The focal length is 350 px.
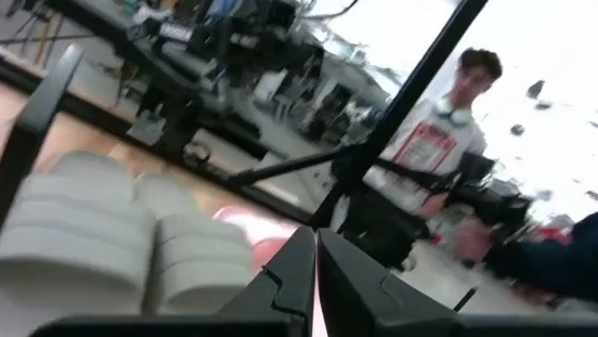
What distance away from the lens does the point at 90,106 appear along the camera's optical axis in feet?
2.145

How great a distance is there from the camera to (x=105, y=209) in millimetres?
245

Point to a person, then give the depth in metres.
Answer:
[443, 134], 1.524 metres

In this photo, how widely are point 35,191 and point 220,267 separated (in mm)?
140

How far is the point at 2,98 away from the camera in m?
0.523

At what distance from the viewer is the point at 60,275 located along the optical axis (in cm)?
19.3

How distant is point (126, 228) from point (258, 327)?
243mm

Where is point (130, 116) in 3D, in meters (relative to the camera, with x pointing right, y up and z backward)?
(-0.356, 0.110, -0.727)

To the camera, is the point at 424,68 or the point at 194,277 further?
the point at 424,68

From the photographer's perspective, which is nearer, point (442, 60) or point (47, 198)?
point (47, 198)

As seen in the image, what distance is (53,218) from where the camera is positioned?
0.213 metres

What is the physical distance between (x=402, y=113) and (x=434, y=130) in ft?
2.838

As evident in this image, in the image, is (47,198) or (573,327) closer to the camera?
(573,327)

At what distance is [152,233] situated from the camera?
0.264m

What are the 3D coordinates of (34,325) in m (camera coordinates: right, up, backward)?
(-0.149, -0.088, -0.185)

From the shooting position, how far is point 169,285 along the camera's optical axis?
23.9 centimetres

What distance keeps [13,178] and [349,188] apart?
0.701 meters

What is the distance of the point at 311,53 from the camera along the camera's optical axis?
509 millimetres
